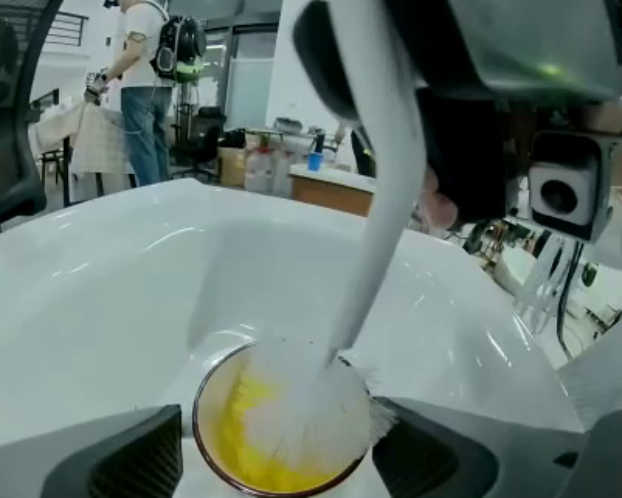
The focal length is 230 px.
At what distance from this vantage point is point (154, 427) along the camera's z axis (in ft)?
0.147

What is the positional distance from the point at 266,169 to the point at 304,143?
2.144ft

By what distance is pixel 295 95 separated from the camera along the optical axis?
10.098 ft

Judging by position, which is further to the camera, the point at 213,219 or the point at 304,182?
the point at 304,182

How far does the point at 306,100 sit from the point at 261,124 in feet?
2.830

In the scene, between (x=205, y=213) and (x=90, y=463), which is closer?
(x=90, y=463)

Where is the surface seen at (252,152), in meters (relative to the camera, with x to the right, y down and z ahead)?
(-0.724, -1.263, 2.938)

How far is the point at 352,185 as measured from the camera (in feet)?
3.172

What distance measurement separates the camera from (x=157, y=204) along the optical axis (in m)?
0.225

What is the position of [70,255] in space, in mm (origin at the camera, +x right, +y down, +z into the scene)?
(-167, -4, 116)

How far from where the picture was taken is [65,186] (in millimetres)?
1310

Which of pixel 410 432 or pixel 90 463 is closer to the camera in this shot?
pixel 90 463

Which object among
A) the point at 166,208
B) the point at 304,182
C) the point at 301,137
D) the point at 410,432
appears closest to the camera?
the point at 410,432

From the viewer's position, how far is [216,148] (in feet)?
9.761

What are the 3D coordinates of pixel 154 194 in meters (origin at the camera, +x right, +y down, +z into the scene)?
(-0.184, -0.072, 0.245)

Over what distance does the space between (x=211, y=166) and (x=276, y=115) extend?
1.164m

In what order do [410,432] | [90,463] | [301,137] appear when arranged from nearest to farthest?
[90,463] → [410,432] → [301,137]

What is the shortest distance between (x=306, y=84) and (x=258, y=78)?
923 millimetres

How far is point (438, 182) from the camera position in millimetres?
77

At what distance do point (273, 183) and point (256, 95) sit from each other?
64.43 inches

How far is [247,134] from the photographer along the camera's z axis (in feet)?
10.040

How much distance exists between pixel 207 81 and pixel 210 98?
0.306 meters

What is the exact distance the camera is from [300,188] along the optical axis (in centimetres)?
101.3
